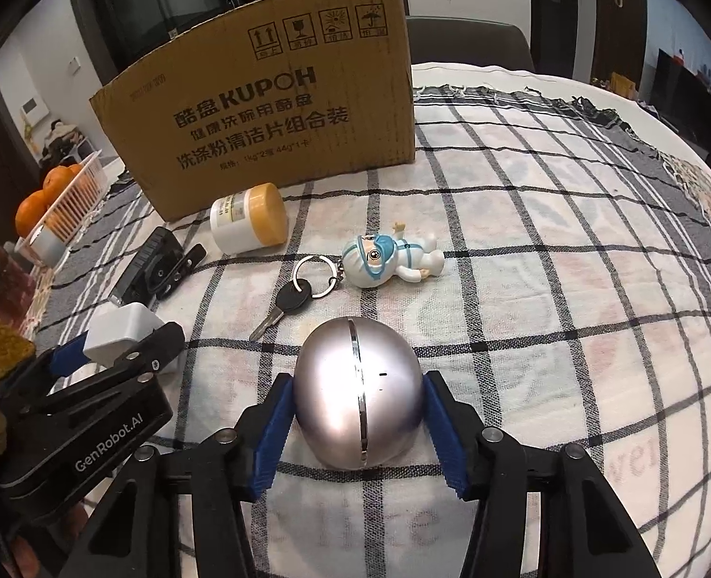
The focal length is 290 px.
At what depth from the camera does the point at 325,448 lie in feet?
0.317

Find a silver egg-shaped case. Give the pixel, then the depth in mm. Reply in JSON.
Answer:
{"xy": [358, 395], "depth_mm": 97}

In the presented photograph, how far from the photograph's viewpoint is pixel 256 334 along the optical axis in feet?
0.496

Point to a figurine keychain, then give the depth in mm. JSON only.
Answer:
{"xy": [390, 261], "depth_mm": 141}

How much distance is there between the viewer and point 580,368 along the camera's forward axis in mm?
110

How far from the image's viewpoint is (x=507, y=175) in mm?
198

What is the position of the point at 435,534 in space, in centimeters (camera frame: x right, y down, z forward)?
(3.2, 9.8, 8.4)

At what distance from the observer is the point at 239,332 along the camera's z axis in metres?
0.154

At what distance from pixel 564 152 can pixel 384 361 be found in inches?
11.06

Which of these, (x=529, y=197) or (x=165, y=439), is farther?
(x=529, y=197)

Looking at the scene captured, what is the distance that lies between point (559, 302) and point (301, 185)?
0.201 m

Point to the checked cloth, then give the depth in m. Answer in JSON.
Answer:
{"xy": [566, 285], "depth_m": 0.137}

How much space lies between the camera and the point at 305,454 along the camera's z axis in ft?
0.369

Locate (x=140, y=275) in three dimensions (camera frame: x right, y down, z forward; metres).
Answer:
(-0.153, -0.012, 0.168)

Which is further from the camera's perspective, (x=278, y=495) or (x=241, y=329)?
(x=241, y=329)

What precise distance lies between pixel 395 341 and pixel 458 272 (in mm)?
64

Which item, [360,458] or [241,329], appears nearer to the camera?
[360,458]

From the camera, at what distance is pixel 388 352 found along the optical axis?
10.8 cm

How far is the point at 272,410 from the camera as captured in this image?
0.090m

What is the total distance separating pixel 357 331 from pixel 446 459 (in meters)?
0.058
